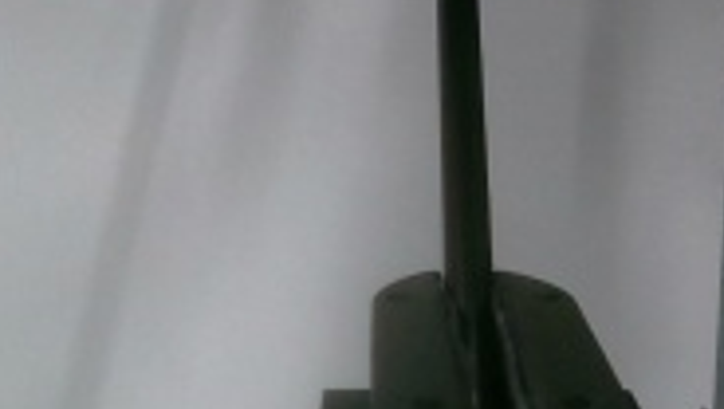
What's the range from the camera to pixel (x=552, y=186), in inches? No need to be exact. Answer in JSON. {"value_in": 8}
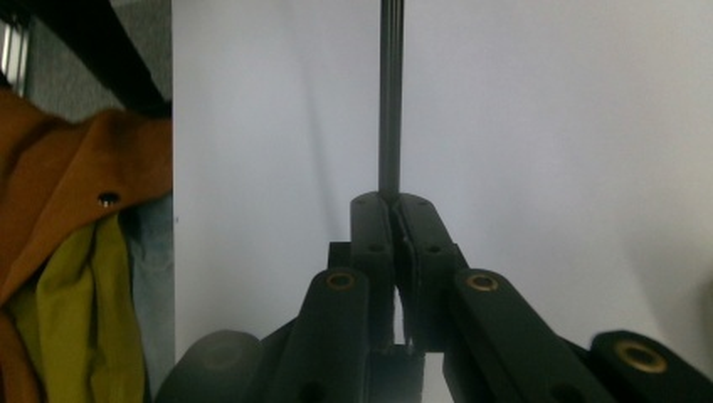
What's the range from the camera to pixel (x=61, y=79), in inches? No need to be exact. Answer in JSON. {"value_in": 42}
